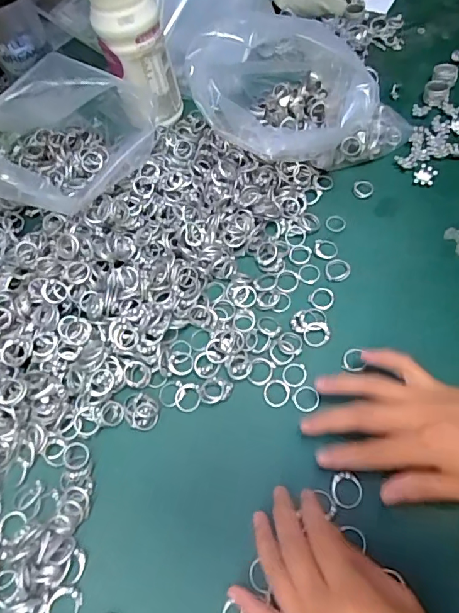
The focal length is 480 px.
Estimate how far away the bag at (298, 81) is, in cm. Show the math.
Edge pixels: (185, 61), (410, 133)
Actual size: about 23.3 cm
Apparent size = sqrt((410 - 185)^2 + (133 - 61)^2) = 236 px
Depth = focal length * actual size / apparent size = 480 * 23.3 / 236 = 47.4 cm
